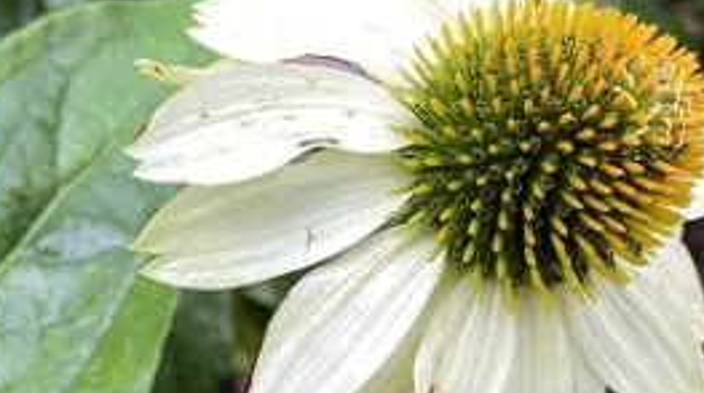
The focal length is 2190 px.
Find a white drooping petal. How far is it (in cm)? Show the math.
Position in the image: (263, 121)
Edge pixels: (127, 148), (397, 102)
Apparent size = √((397 − 127)² + (148 − 102)²) = 274 px
Physical size ≈ 3.2 cm
Distance = focal length × physical size ÷ apparent size = 2190 × 3.2 ÷ 274 = 25.6 cm
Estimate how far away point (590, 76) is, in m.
0.28
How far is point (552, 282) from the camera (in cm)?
27.8
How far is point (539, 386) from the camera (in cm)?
27.8
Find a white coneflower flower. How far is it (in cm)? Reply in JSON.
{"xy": [443, 215], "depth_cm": 27.5}
